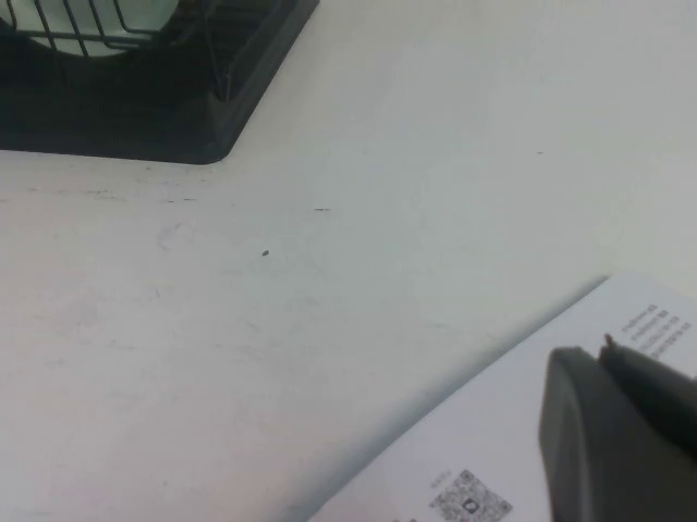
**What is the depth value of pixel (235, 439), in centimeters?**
26.0 centimetres

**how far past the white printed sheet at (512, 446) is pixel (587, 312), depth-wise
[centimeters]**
5.7 centimetres

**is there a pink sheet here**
No

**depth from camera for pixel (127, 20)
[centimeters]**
48.9 centimetres

